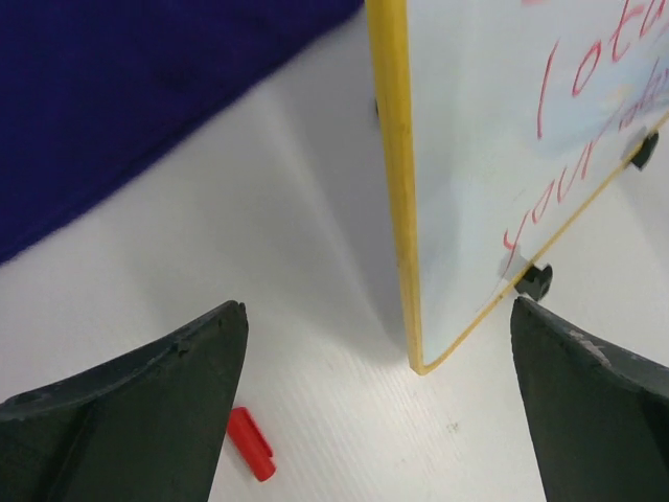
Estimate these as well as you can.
Viewed in portrait after a clockwise quarter-turn, does the board seen at (530, 86) lie toward the bottom or top? Answer: bottom
If the board seen at (530, 86) were slid straight up to the top edge of the photo, would it still be in the left half? Answer: no
